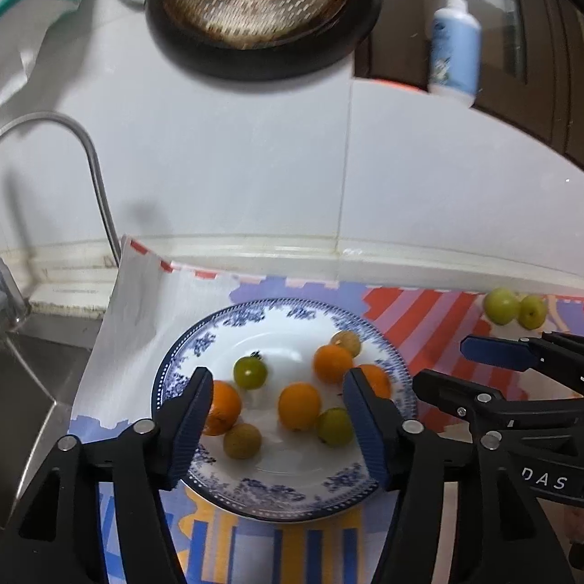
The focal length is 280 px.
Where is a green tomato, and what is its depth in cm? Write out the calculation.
Pixel: (249, 369)
Opposite edges: (243, 356), (256, 388)
Span in the image = sqrt((256 - 243)**2 + (388 - 356)**2) = 35 px
Actual span ~ 2.8 cm
Depth = focal length * actual span / span in the image = 280 * 2.8 / 35 = 22.4 cm
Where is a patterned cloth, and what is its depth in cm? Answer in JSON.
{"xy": [444, 311], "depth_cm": 30.5}
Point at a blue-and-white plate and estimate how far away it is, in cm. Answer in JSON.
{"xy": [297, 478], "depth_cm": 16.4}
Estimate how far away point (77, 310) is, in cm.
31.6
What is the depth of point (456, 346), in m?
0.26
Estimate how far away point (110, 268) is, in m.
0.34
